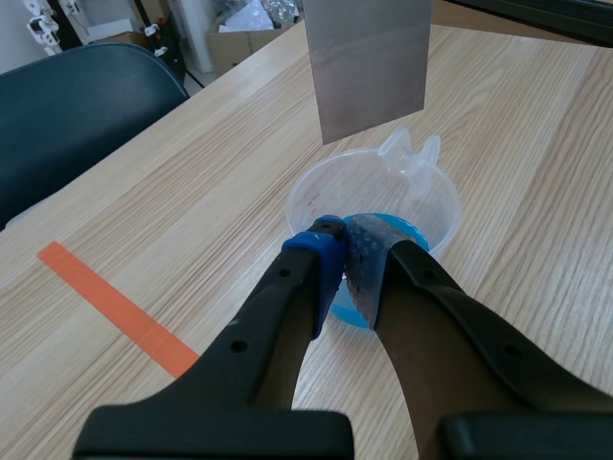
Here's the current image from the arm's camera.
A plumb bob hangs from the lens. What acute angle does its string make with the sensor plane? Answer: Approximately 49°.
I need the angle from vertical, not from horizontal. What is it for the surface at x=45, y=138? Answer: Approximately 25°.
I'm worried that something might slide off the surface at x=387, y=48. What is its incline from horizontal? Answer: Approximately 90°.
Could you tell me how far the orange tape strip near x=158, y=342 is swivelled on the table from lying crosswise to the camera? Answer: Approximately 36°.
